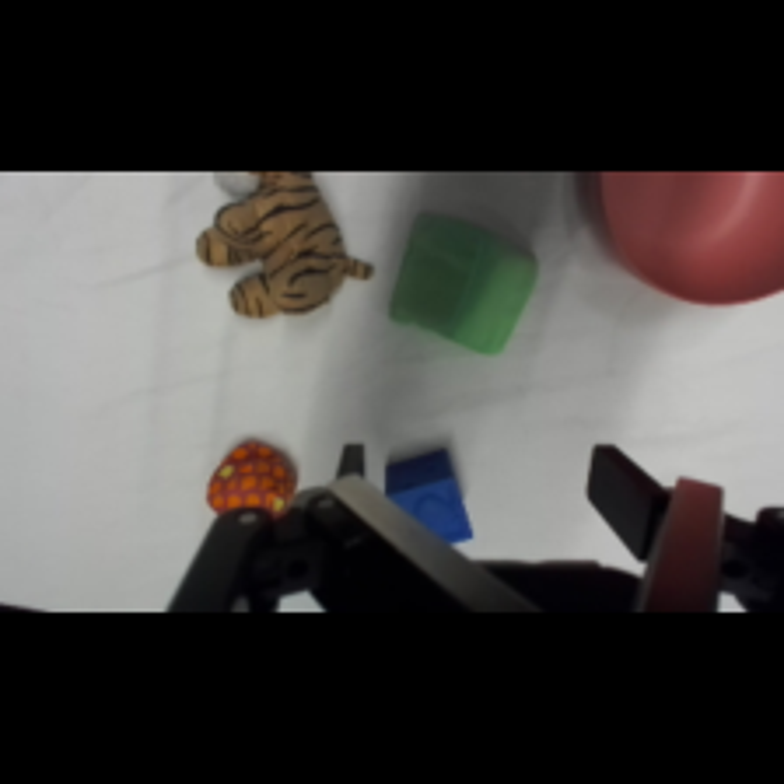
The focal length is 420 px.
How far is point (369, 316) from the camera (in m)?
0.334
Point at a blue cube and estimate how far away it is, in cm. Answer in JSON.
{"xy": [428, 495], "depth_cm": 32.4}
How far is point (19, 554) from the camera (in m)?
0.393
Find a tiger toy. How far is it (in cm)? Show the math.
Pixel: (281, 246)
Endpoints: (242, 198), (314, 305)
Size in the image = sqrt((314 - 242)^2 + (305 - 198)^2) = 129 px
Actual size: about 7.5 cm
Distance = focal length * actual size / size in the image = 420 * 7.5 / 129 = 24.4 cm
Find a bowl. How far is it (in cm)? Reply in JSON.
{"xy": [691, 232], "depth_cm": 31.5}
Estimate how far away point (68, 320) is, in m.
0.331
